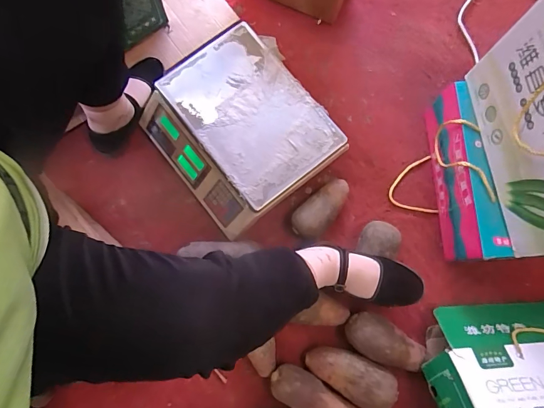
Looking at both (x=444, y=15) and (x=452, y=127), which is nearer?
(x=452, y=127)

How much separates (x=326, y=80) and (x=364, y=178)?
0.250m

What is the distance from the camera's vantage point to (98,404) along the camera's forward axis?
28.53 inches

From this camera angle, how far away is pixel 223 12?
0.860 metres

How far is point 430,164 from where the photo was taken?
81.2 centimetres

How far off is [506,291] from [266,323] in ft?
2.016

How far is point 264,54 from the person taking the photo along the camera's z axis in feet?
2.414

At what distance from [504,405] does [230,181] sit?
58.2cm

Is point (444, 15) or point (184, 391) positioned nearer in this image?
point (184, 391)

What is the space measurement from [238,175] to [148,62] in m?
0.387

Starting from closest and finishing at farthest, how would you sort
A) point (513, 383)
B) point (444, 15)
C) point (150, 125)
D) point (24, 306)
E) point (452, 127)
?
point (24, 306) → point (513, 383) → point (452, 127) → point (150, 125) → point (444, 15)

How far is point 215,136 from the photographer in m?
0.703

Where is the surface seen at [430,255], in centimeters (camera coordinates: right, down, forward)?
(33.8, 10.9, 77.1)

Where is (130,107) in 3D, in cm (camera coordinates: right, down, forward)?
(-28.5, -19.4, 72.7)

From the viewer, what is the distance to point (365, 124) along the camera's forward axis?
81.1 cm

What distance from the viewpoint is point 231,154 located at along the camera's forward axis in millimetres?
694

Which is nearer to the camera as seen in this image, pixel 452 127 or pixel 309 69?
pixel 452 127

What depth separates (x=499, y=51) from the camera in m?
0.590

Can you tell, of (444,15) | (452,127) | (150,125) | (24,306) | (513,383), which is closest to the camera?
(24,306)

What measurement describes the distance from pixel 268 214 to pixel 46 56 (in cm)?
50.7

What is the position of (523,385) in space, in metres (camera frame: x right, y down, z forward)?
(0.405, 0.293, 0.581)

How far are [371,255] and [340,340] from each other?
20.9 centimetres

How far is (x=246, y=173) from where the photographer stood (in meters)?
0.687
